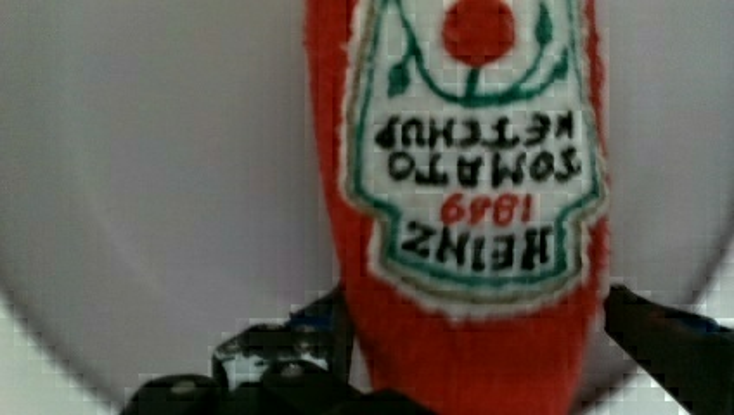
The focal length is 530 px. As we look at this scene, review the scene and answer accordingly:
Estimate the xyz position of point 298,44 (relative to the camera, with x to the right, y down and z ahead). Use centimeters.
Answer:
(-2.5, -5.1, 17.4)

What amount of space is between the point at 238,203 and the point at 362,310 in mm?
61

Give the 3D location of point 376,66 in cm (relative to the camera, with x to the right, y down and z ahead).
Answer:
(0.0, -3.2, 12.7)

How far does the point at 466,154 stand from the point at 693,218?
0.094m

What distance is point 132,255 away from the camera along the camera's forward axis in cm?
17.2

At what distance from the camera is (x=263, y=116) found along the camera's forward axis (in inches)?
6.81

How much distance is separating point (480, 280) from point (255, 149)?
84 mm

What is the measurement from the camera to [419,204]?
0.131 m

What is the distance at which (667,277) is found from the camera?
0.574 ft

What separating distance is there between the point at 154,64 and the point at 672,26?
0.169 meters

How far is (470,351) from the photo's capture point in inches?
5.44

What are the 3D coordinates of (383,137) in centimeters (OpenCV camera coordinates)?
(0.2, -1.6, 12.9)

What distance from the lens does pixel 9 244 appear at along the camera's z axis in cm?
17.1

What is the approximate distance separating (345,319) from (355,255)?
16 mm

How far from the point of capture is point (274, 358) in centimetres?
10.8

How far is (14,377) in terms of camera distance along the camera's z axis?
171 mm

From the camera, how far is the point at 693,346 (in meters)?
0.125

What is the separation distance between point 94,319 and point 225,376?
0.290 ft
